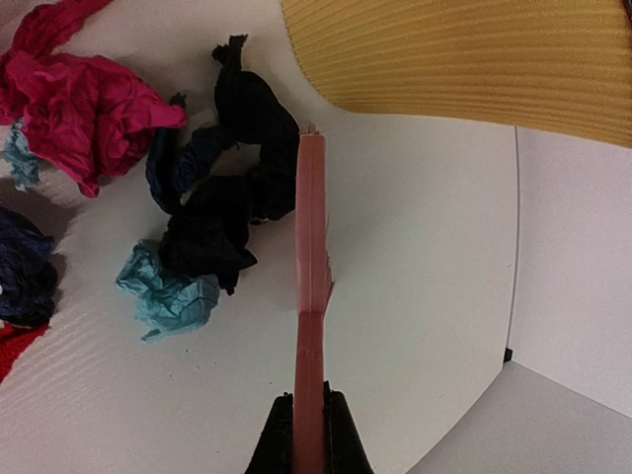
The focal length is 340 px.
Operator: How much further from the lens than the spot at pixel (464,208) is the spot at pixel (521,220)?
Robot: 12.9 cm
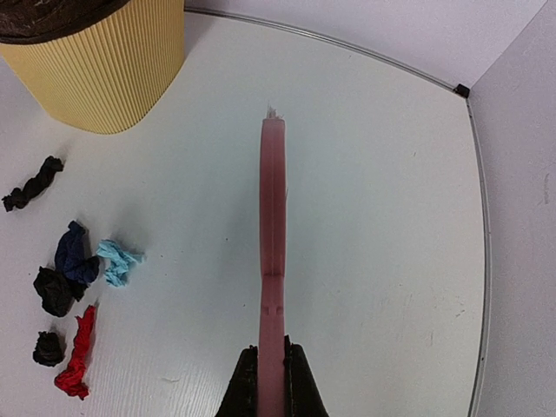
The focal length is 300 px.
Operator: How much further from the lens than the spot at pixel (347,225) is the spot at pixel (423,83)?
Robot: 13.1 cm
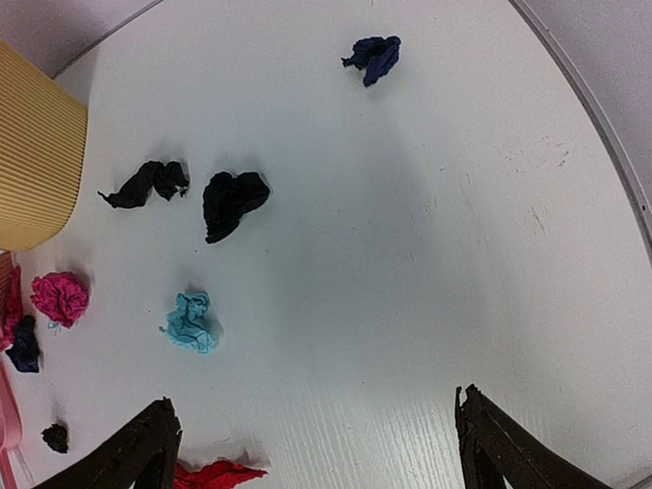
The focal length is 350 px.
Operator: How much further from the lens than the spot at pixel (378,55) is the spot at pixel (207,108)?
Robot: 6.3 cm
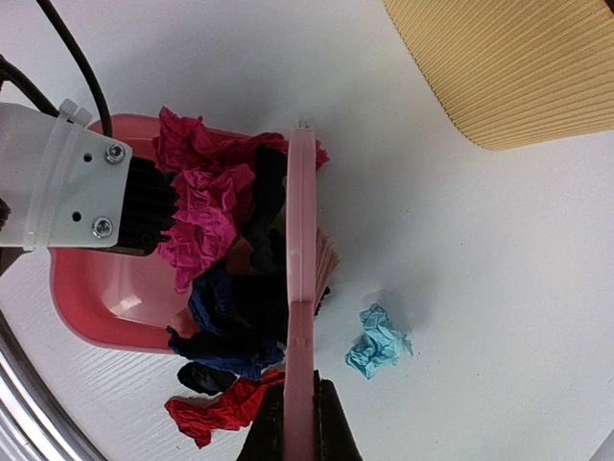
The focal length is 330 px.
Operator: How much further from the lens than the spot at pixel (51,59) is the spot at pixel (579,295)?
Robot: 7.8 cm
